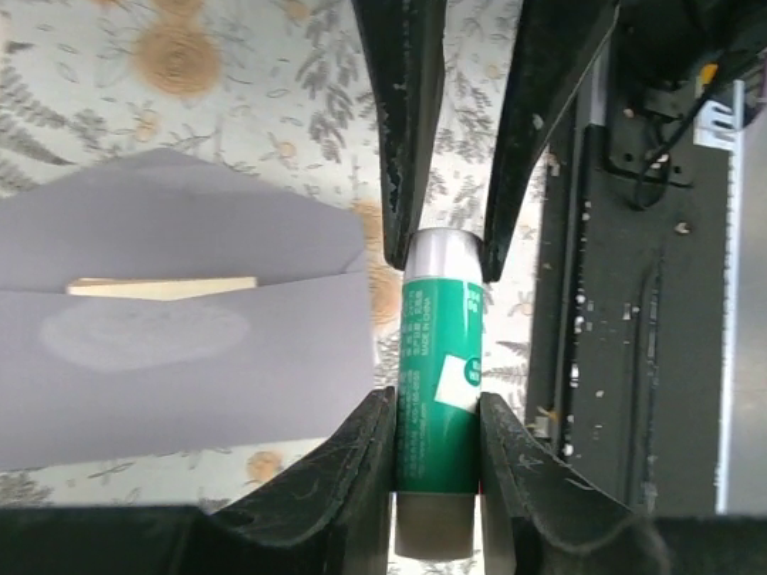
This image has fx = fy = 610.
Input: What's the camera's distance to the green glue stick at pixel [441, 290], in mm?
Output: 133 mm.
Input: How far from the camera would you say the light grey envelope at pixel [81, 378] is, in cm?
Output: 32 cm.
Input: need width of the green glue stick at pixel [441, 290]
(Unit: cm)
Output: 2 cm.
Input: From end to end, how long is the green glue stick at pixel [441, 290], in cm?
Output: 7 cm.
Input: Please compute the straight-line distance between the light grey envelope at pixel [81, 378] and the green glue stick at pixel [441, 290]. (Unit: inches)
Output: 11 in.
